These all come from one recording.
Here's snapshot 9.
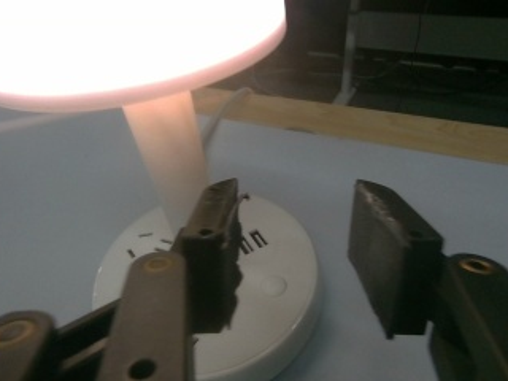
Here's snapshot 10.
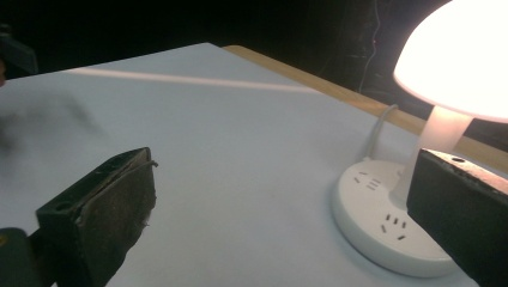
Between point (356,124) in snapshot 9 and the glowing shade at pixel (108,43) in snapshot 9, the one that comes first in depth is the glowing shade at pixel (108,43) in snapshot 9.
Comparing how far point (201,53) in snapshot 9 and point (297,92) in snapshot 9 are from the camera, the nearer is point (201,53) in snapshot 9.
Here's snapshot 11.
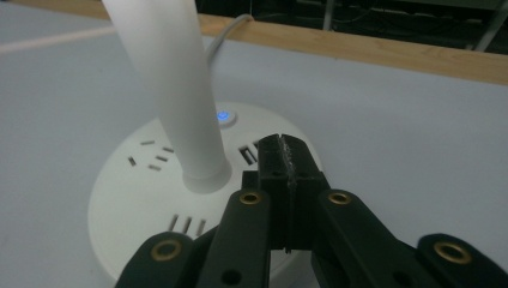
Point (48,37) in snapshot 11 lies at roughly 30.9 centimeters from the camera.
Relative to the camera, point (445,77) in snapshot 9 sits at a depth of 174.8 centimeters.
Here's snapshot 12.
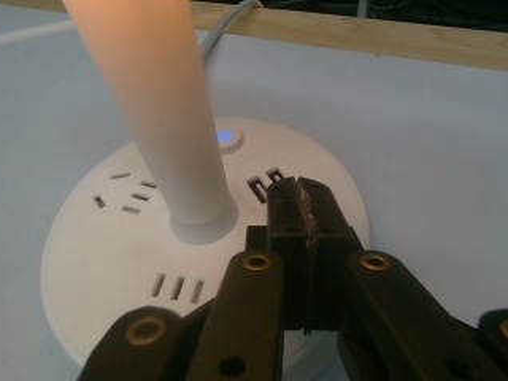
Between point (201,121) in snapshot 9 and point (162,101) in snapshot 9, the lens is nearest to point (162,101) in snapshot 9.
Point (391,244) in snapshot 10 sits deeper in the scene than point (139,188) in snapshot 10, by 12.1 centimeters.
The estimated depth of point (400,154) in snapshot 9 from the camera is 28.9 centimeters.
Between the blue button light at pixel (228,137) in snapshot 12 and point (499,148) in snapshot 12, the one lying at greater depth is point (499,148) in snapshot 12.
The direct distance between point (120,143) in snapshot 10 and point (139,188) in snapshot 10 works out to 28.2 centimeters.
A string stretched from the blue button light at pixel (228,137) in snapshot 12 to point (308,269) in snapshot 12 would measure 8.2 centimeters.
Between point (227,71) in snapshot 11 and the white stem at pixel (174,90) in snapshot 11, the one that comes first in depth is the white stem at pixel (174,90) in snapshot 11.
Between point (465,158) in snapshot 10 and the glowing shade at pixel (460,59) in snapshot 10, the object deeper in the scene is point (465,158) in snapshot 10.
